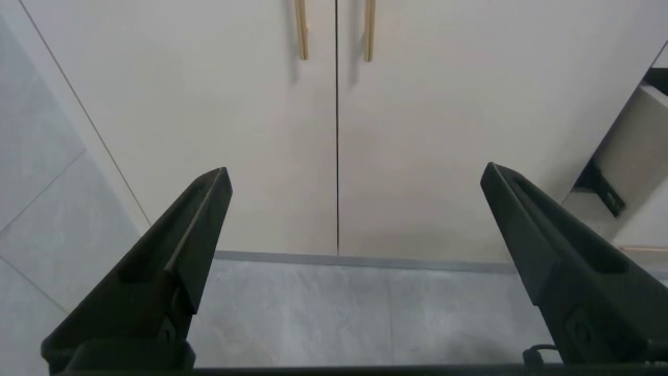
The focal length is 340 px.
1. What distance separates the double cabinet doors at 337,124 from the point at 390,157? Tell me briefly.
Looks like 0.099 meters.
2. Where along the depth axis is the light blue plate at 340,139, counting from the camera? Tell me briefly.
No light blue plate in view, so I can't say.
